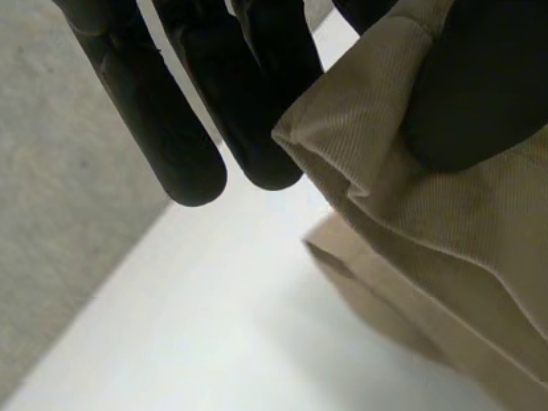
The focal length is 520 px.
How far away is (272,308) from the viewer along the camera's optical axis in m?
0.343

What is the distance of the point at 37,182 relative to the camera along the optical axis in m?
0.554

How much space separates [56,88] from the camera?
1.789ft

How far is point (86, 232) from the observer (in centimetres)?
58.3

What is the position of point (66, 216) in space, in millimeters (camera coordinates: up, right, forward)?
(-12, -217, 572)

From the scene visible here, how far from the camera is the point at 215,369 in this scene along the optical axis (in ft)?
1.125

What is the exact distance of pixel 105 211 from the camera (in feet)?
1.924

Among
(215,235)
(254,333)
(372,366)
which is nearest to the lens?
(372,366)

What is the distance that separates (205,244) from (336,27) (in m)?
0.309

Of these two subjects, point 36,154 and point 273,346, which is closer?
point 273,346

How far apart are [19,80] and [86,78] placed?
0.061m

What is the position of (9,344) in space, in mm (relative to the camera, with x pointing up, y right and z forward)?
(-144, -273, 573)

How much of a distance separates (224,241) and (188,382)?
0.134 m

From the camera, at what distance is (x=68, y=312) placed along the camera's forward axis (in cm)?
58.9

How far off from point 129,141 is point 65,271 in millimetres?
154

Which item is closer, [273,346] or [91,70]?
[273,346]

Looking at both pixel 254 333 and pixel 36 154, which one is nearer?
pixel 254 333

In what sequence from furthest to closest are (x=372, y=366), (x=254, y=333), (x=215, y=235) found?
(x=215, y=235)
(x=254, y=333)
(x=372, y=366)

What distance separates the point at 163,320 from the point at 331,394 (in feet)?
0.719

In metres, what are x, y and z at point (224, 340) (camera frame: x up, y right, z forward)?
(-0.091, -0.033, 0.358)

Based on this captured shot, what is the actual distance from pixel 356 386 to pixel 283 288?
10.9cm

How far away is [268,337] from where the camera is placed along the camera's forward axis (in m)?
0.326

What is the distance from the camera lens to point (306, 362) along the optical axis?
28.5 cm
